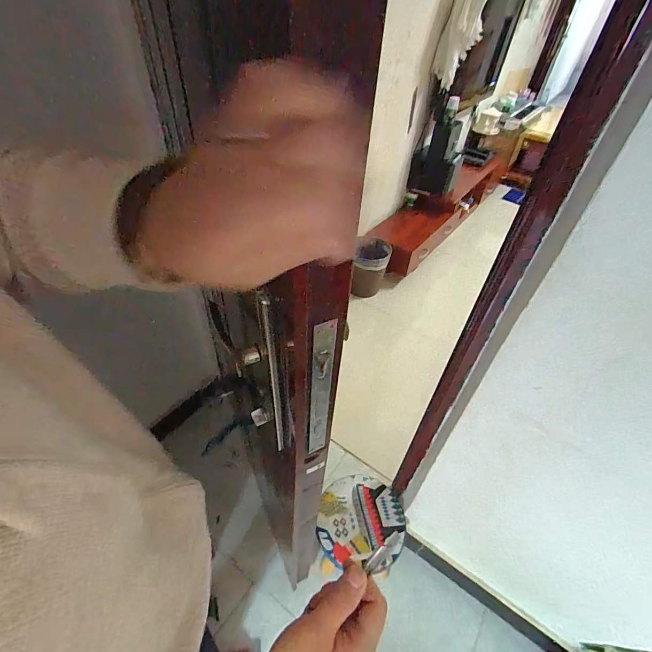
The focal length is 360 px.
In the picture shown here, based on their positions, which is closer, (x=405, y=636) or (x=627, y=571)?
(x=627, y=571)

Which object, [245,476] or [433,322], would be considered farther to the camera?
[433,322]

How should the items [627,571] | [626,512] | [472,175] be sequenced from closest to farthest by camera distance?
[626,512], [627,571], [472,175]

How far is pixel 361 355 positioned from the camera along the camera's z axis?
6.095 ft

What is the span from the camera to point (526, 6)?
1.969 meters

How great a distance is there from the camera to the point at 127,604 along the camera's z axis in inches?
9.14

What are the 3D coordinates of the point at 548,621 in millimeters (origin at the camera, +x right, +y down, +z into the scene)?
(555, 740, 898)

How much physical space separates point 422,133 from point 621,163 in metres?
1.732

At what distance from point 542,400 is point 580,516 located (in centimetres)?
31.3

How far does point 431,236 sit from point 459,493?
1424mm

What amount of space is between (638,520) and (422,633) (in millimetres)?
737

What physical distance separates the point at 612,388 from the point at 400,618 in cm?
98.0

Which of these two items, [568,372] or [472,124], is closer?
[568,372]

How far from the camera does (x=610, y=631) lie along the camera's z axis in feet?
2.565

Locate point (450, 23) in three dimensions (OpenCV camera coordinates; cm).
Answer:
(55.9, -136.2, 161.5)

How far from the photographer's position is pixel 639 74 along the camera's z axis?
0.346 meters

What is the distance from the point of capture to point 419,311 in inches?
82.86

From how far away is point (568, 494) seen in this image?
2.194ft

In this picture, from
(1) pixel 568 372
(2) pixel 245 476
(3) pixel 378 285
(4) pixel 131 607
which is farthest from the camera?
(3) pixel 378 285

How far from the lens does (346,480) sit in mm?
1103

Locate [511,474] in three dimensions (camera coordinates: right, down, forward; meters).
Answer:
(0.378, 0.303, 0.731)

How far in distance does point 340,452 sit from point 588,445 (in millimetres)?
879

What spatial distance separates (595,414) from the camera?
1.711 feet
